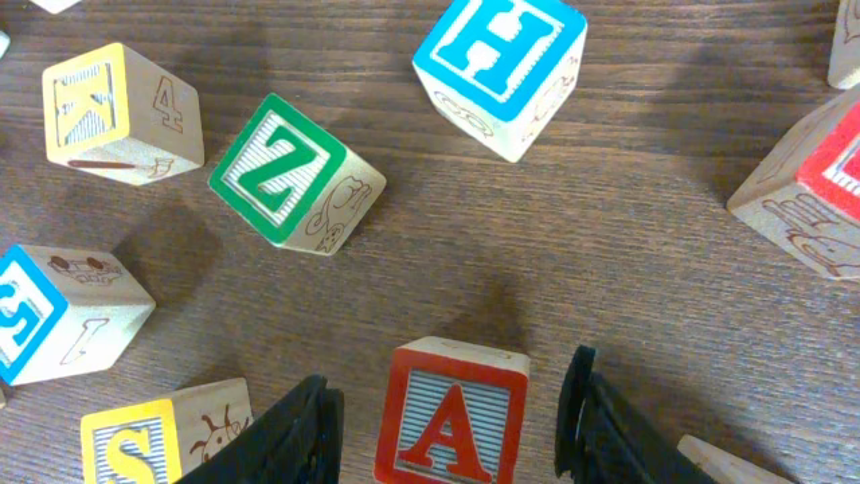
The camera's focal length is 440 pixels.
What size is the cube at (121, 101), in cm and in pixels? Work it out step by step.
Real size: about 4.5 cm
Endpoints: (118, 43), (126, 181)
Size in the image = sqrt((126 - 118)^2 + (181 - 43)^2) = 138 px
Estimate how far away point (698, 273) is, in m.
0.115
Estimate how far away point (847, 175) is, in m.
0.083
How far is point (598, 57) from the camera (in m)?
0.127
